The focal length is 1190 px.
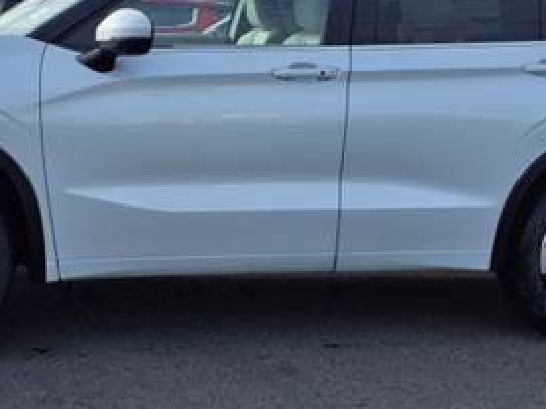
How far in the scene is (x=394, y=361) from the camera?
5128 mm

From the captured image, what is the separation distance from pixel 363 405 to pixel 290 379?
40 centimetres

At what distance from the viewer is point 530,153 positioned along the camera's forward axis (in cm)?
526

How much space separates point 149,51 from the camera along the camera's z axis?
4.77 meters

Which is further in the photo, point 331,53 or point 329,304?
point 329,304

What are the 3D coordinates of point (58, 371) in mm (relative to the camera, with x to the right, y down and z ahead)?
(-871, 675, 4806)

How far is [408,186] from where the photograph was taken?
5.14 metres

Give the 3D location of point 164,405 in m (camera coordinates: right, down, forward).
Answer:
(-0.41, 0.75, 4.47)

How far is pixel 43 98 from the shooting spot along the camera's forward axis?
4.66 meters

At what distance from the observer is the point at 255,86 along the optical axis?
4868 mm

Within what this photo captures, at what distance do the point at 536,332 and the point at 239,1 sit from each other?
2078 millimetres

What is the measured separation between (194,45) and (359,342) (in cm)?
154

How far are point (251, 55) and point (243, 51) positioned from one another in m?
0.04

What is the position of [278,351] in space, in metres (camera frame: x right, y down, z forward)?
(0.02, 0.64, 5.20)

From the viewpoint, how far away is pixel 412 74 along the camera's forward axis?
507 centimetres

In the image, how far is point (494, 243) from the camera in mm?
5341

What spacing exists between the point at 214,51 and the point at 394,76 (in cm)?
78

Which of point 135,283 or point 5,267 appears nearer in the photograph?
point 5,267

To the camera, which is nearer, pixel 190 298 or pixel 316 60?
pixel 316 60

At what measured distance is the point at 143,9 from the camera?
489cm

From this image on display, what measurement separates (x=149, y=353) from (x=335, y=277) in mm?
1779
